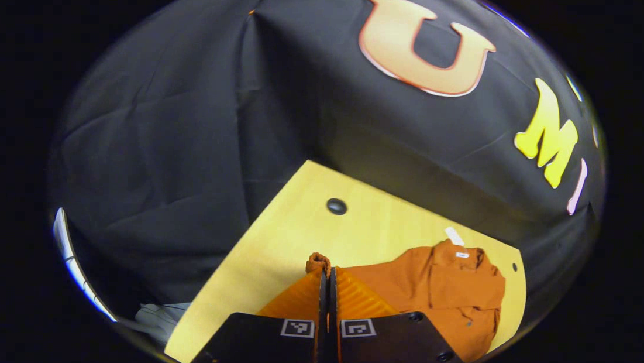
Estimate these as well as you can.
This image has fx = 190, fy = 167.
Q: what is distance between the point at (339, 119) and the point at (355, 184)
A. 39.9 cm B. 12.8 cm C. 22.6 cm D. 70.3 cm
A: C
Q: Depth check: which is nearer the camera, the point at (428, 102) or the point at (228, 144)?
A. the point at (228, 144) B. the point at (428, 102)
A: B
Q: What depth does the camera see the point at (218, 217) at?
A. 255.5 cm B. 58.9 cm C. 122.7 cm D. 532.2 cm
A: B
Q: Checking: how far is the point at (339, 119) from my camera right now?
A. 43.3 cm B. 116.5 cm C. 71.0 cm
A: A
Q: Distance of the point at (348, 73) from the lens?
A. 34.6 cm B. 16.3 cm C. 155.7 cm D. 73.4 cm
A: A
